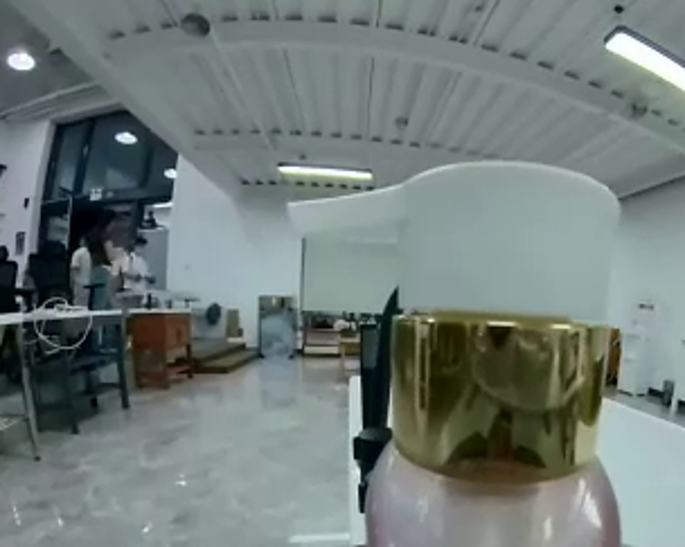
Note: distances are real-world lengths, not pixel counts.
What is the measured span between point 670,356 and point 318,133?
511.6cm

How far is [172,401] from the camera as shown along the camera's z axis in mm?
2982

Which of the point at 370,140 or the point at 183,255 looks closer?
the point at 370,140

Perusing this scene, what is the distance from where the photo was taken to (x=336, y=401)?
2.896 meters

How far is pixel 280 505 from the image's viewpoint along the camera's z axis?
1248mm

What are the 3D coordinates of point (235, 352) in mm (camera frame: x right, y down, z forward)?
(-1671, 1130, 5387)

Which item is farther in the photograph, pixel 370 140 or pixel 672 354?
pixel 370 140

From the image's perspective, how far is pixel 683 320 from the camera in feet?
8.259

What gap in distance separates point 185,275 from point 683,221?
270.93 inches

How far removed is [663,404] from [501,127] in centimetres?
369.2

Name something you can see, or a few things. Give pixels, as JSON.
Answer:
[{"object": "pink bottle", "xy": [490, 543]}]

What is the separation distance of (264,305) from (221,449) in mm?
3643

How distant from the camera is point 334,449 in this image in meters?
1.844

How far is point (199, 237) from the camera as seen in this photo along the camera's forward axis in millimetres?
5683

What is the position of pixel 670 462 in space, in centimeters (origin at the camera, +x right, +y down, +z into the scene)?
(66.1, 36.1, 40.1)

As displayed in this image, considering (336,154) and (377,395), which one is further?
(336,154)

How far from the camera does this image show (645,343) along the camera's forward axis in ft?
9.509

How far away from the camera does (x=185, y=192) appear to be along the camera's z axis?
575.5 centimetres
